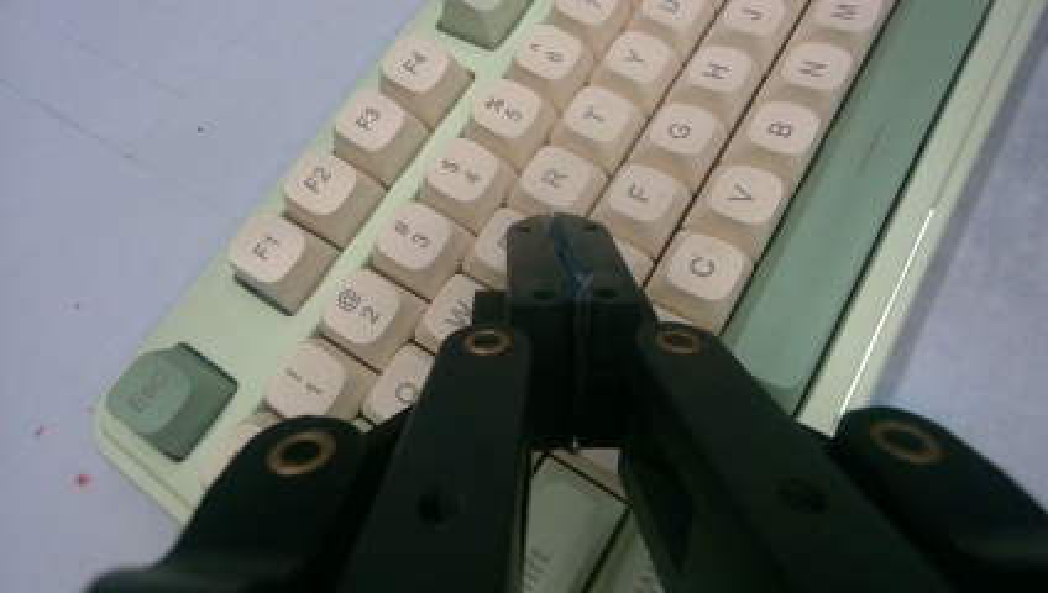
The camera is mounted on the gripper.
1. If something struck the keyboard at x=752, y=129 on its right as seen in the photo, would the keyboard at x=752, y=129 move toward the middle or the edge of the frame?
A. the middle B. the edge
A.
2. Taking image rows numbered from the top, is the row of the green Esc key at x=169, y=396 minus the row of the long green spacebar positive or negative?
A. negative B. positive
B.
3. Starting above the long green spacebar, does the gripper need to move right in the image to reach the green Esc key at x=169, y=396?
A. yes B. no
B.
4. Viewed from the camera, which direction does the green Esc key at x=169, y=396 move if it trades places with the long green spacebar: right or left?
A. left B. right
B.
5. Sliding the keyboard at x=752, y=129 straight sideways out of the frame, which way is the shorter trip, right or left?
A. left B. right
B.
